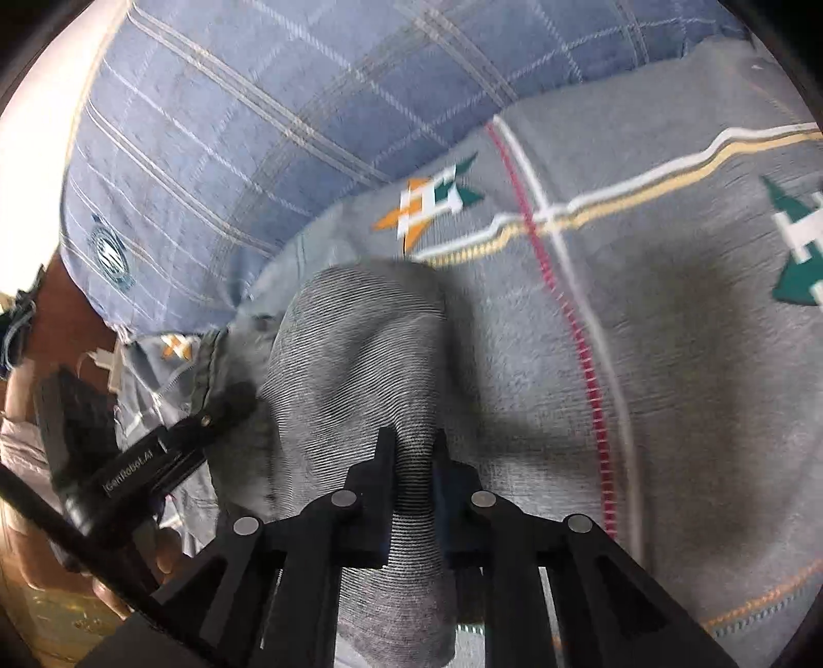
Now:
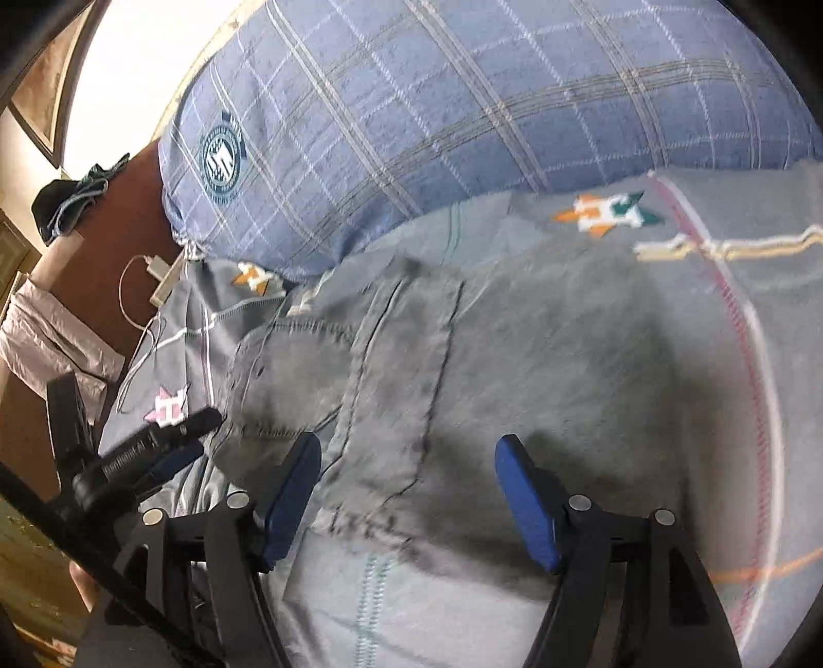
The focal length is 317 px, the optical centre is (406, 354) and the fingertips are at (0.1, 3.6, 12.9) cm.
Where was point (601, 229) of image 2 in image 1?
[416, 230]
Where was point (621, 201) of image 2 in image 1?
[446, 179]
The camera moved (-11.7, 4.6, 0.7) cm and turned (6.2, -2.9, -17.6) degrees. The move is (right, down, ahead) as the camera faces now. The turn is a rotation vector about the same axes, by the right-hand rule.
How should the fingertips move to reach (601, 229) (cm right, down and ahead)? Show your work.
In image 1: (416, 230)
Lens distortion: too large to triangulate
Estimated depth ≈ 20.3 cm
Right of the camera ≈ 15.4 cm
Down from the camera ≈ -9.9 cm
From the fingertips = (right, down, depth) - fingertips = (15.4, -9.9, 20.3) - (0.1, 3.6, 12.9) = (15.3, -13.5, 7.4) cm
Between the fingers? no
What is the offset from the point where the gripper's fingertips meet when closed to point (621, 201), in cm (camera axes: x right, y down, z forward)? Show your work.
In image 1: (446, 179)
Lens distortion: too large to triangulate
Estimated depth ≈ 20.7 cm
Right of the camera ≈ 18.9 cm
Down from the camera ≈ -13.5 cm
From the fingertips = (right, down, depth) - fingertips = (18.9, -13.5, 20.7) - (0.1, 3.6, 12.9) = (18.8, -17.1, 7.8) cm
Between the fingers? no
